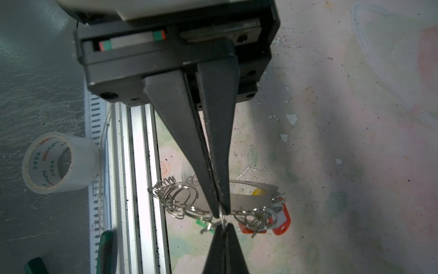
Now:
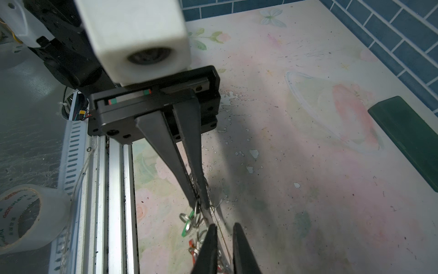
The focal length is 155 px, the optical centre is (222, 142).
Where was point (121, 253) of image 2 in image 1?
[148, 204]
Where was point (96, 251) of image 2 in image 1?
[127, 199]
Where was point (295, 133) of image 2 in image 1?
[350, 97]
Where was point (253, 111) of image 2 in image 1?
[298, 63]
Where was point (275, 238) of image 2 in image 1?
[303, 213]
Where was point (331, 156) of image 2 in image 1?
[391, 131]
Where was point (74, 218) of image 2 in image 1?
[104, 167]
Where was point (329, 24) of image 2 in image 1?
out of view
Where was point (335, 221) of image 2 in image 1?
[377, 206]
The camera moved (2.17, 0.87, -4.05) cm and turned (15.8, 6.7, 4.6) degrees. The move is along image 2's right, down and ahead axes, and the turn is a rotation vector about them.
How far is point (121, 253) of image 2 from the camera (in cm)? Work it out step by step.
Same point in image 1: (148, 204)
Lens distortion: small, but non-square pixels can throw off triangulation
Estimated depth ~ 25.7 cm
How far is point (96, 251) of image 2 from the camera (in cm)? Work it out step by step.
Same point in image 1: (127, 199)
Lens distortion: small, but non-square pixels can throw off triangulation
Estimated depth ~ 25.6 cm
